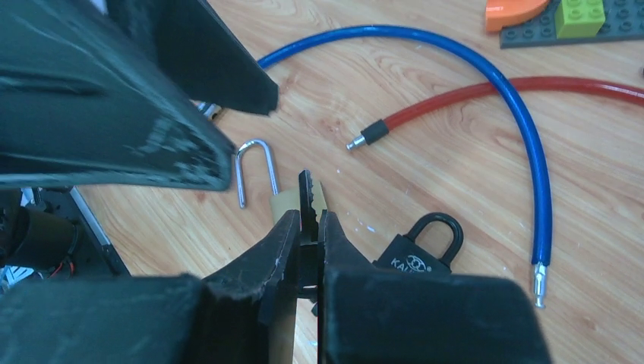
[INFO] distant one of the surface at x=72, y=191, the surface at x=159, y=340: the surface at x=72, y=191
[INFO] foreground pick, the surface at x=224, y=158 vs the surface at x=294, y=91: the surface at x=224, y=158
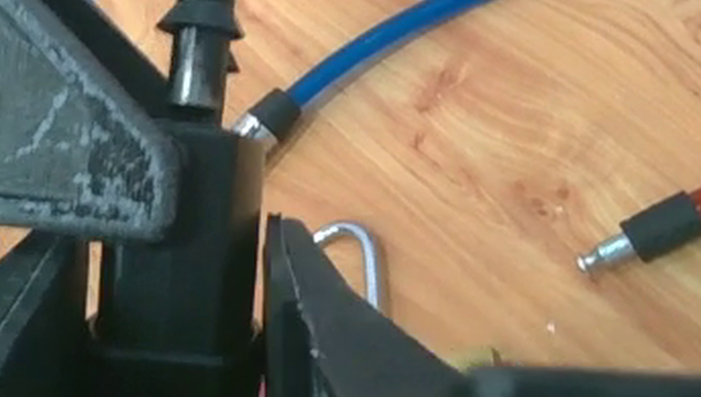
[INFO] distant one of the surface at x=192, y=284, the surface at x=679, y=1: the surface at x=679, y=1
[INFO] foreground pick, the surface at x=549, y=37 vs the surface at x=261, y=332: the surface at x=261, y=332
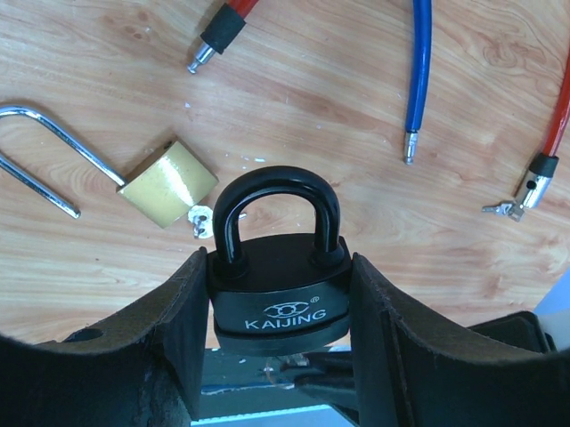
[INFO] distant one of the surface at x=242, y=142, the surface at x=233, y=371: the surface at x=233, y=371
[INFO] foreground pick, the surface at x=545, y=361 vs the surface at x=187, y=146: the surface at x=545, y=361
